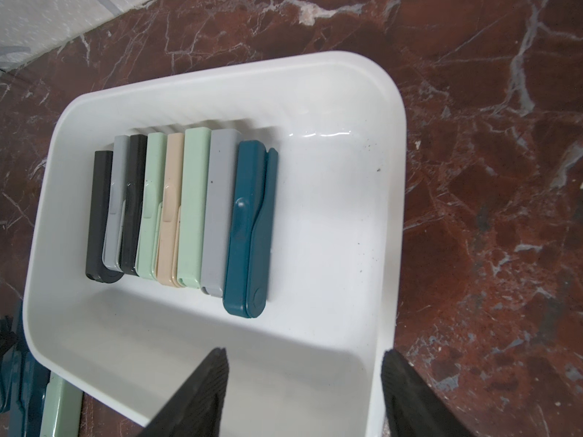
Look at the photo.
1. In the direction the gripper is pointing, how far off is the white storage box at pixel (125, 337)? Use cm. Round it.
13
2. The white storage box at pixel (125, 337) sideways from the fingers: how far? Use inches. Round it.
8 to the left
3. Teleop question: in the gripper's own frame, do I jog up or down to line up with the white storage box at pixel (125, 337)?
down
